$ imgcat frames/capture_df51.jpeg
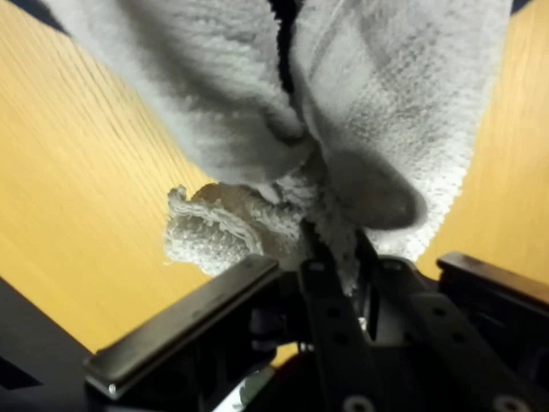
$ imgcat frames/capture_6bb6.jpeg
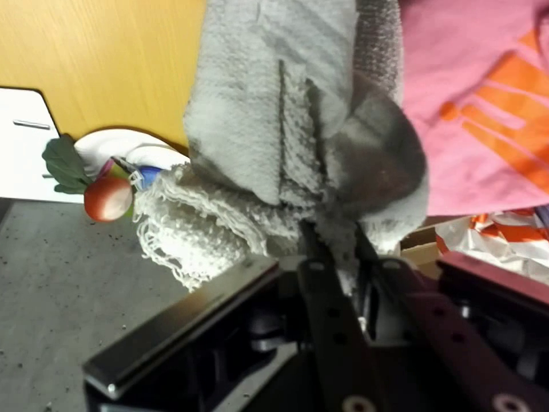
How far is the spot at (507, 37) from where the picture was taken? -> 23.3 centimeters
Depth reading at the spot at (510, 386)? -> 7.5 centimeters
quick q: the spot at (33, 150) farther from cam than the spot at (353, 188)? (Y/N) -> Y
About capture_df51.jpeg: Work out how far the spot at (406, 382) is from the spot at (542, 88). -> 28.6 centimeters
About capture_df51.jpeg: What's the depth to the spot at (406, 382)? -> 8.6 centimeters
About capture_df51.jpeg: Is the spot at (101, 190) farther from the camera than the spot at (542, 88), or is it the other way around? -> the spot at (101, 190)
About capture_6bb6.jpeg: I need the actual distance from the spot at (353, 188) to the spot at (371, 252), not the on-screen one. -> 3.3 centimeters
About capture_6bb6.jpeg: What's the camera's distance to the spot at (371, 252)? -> 14.0 centimeters
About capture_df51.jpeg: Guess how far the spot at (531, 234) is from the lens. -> 40.5 centimeters
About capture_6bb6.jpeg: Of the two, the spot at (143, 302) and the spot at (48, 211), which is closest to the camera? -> the spot at (143, 302)
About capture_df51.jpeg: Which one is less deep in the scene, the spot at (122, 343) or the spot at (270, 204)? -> the spot at (122, 343)
